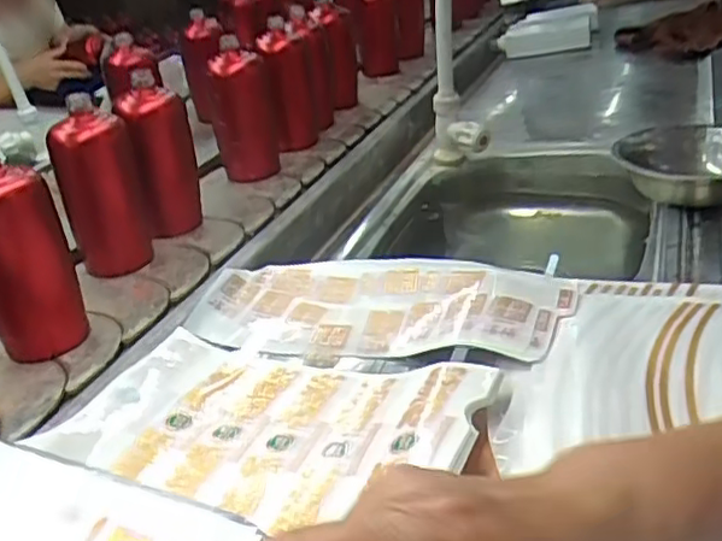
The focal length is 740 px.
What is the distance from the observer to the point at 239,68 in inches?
42.29

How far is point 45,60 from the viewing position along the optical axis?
2.164 m

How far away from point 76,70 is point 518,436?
197.0 cm

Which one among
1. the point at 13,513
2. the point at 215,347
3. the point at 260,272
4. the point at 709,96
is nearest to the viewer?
the point at 13,513

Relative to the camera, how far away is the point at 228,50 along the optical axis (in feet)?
3.460

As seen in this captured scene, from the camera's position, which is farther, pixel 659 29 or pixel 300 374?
pixel 659 29

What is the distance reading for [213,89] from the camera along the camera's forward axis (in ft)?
3.481

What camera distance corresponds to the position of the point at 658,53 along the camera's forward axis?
1.272 m

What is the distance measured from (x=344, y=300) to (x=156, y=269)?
0.845 feet

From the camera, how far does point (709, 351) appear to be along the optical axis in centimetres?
54.5

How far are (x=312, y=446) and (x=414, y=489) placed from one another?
34.3 centimetres

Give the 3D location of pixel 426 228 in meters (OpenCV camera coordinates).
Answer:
(0.085, -0.055, 0.974)

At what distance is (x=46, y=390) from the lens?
0.613 metres

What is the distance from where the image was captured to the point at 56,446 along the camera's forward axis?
1.819 ft

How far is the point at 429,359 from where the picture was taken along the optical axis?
1.952ft

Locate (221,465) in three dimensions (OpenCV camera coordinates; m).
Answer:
(-0.101, 0.142, 0.536)

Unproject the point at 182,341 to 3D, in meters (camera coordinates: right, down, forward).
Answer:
(-0.159, 0.063, 0.659)

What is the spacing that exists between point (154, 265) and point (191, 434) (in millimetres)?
331

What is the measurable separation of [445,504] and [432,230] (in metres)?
0.807

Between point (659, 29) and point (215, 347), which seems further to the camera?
point (659, 29)

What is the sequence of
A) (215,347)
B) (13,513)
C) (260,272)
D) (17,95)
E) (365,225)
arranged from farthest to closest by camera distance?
(17,95) → (365,225) → (260,272) → (215,347) → (13,513)

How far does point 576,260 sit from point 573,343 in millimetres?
414

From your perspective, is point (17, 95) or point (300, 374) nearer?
point (300, 374)
